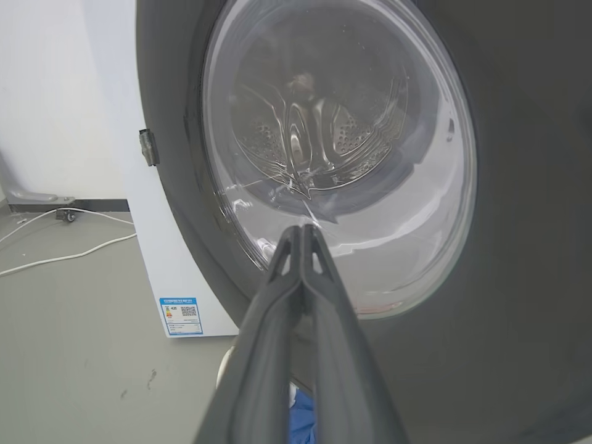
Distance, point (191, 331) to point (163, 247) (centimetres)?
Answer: About 21.7 cm apart.
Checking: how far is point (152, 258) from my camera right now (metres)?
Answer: Depth: 0.539 m.
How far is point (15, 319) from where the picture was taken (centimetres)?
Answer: Around 72.5 cm.
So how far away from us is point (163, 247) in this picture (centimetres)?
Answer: Roughly 52.6 cm from the viewpoint.
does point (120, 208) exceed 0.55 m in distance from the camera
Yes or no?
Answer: Yes.
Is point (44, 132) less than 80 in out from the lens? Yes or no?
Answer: Yes.
